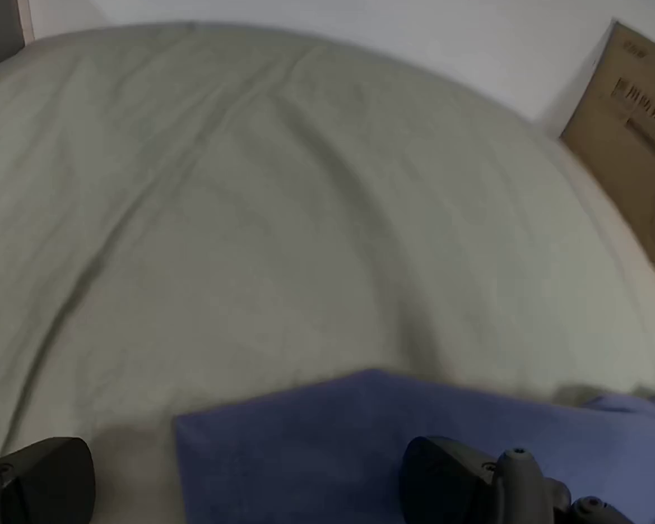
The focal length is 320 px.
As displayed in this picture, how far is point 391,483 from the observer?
87mm

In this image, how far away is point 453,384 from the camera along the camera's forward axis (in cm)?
12.6

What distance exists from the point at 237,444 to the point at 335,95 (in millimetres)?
332

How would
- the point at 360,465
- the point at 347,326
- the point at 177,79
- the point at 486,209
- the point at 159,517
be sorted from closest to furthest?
the point at 159,517
the point at 360,465
the point at 347,326
the point at 486,209
the point at 177,79

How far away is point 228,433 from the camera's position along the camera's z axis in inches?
3.39

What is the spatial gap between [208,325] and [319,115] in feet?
0.727

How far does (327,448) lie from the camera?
8.9 cm

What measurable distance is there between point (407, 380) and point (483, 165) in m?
0.281

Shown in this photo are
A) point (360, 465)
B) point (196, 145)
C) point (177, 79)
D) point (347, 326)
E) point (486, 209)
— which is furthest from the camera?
point (177, 79)

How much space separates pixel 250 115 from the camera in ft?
0.769

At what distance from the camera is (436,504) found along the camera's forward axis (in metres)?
0.069

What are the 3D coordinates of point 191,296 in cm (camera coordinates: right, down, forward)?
(-5.3, 1.3, 11.6)

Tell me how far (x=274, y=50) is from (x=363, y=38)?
0.350 meters

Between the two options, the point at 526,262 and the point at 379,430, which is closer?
the point at 379,430

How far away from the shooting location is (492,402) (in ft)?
0.408

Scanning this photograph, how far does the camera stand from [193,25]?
0.520 m

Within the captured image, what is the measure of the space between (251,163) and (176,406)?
0.482ft

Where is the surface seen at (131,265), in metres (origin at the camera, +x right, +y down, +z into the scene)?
(-0.082, 0.000, 0.117)

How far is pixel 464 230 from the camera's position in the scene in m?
0.208

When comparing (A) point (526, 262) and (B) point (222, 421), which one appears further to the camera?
(A) point (526, 262)

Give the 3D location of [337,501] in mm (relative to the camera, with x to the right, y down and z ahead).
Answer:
(7, 71, 79)

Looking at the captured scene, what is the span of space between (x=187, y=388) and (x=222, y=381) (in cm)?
1.2

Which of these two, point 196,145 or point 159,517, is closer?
point 159,517
